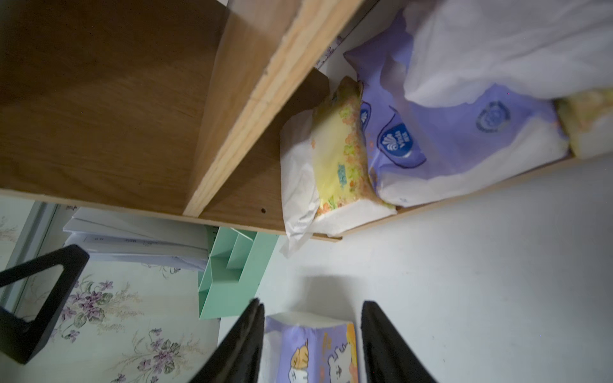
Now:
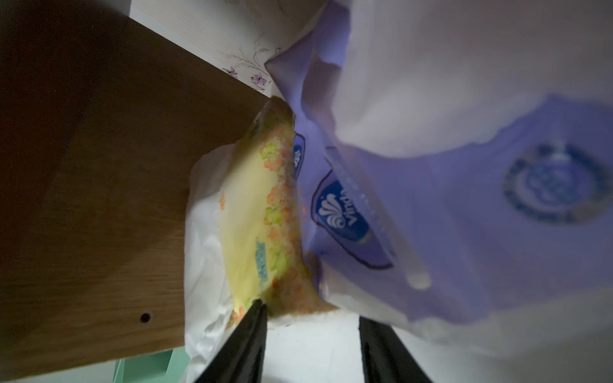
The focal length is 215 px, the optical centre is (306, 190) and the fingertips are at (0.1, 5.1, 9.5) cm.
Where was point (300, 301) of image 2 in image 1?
[366, 192]
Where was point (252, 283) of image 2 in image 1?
[335, 187]
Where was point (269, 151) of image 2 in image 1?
[345, 112]
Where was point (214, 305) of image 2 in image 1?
[305, 205]
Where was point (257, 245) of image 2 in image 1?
[338, 166]
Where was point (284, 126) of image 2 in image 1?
[354, 97]
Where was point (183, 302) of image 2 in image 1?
[281, 207]
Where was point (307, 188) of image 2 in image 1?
[373, 131]
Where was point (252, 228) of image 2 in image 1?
[335, 157]
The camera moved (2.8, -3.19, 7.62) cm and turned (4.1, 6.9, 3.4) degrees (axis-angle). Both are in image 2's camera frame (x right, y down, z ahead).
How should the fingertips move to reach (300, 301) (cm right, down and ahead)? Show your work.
In image 1: (366, 192)
Lens distortion: small
Without the rotation = (366, 192) rotated by (-4.1, -6.9, -3.4) degrees = (339, 204)
Shift in y = 204 - 301 = -97 px
Pixels from centre = 204 - 190 = 14 px
Depth = (focal length * move down - pixels from centre * move ahead) / shift = (215 * (-3.19) - 14 * 7.62) / (-97) = (-685.85 - 106.68) / (-97) = -792.53 / (-97) = 8.2 cm
Right of the camera ≈ -0.2 cm
Down from the camera ≈ 3.9 cm
Offset = (right, down, depth) - fingertips = (-0.2, 3.9, 8.2) - (0.1, 5.1, 9.5) = (-0.3, -1.2, -1.3) cm
If I closed now, would that point be between the fingertips? maybe
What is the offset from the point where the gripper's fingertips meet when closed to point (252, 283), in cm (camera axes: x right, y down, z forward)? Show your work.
In image 1: (335, 187)
Lens distortion: small, but non-square pixels can throw off triangulation
Depth by eye ≈ 10.1 cm
Right of the camera ≈ -2.6 cm
Down from the camera ≈ 4.1 cm
Offset = (right, down, depth) - fingertips = (-2.6, 4.1, 10.1) - (0.1, 5.1, 9.5) = (-2.7, -1.0, 0.6) cm
If I closed now, would that point be between the fingertips? maybe
